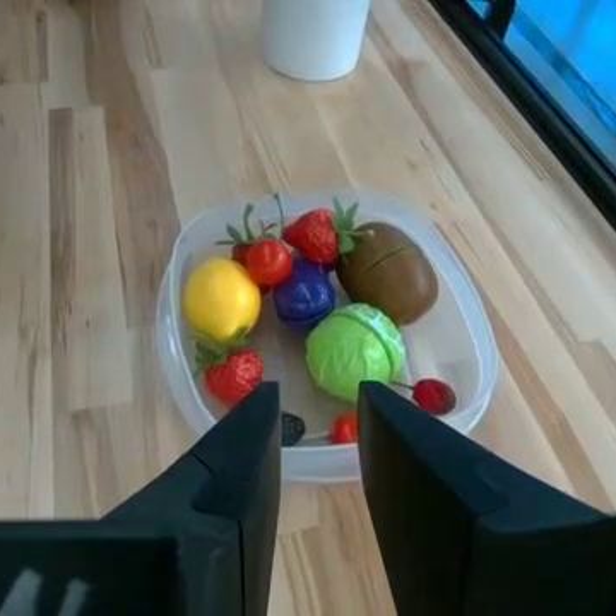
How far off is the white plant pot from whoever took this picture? It's roughly 47.4 cm from the lens.
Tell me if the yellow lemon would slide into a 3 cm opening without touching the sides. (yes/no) No
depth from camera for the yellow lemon Roughly 30.7 cm.
